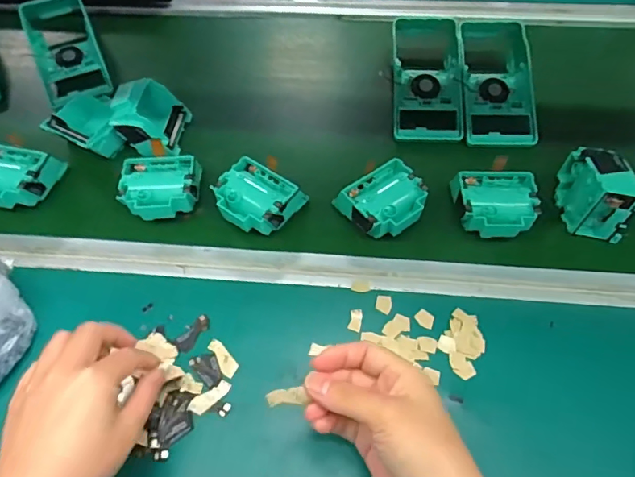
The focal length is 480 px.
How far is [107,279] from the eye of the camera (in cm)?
47.6

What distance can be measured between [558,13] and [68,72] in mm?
680

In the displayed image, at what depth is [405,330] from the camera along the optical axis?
43.7 centimetres

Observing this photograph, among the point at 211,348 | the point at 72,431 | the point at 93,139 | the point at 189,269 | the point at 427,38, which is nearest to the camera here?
the point at 72,431

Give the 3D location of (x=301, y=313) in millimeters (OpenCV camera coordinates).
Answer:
(-15, 70, 450)

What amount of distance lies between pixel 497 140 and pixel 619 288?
202mm

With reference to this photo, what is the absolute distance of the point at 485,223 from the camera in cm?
46.0

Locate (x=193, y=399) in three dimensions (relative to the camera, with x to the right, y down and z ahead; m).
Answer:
(-0.105, 0.136, 0.408)

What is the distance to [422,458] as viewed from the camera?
11.16 inches

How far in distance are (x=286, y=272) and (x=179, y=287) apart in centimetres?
10.4

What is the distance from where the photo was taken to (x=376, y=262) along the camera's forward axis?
1.557ft

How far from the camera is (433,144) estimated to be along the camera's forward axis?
57.2 cm

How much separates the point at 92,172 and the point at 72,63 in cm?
18.8

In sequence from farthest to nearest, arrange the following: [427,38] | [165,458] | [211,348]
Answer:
[427,38] → [211,348] → [165,458]

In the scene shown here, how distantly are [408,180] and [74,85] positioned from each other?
0.462m

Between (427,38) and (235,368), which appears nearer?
(235,368)

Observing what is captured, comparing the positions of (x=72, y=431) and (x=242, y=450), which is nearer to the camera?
(x=72, y=431)

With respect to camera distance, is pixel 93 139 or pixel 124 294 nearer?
pixel 124 294

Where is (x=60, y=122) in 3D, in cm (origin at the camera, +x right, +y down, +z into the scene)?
(-30.1, -13.5, 56.3)

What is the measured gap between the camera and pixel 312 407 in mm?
330

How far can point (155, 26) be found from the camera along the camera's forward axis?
718 mm

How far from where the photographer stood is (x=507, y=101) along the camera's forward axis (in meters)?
0.572

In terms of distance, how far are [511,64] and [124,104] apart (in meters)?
0.471
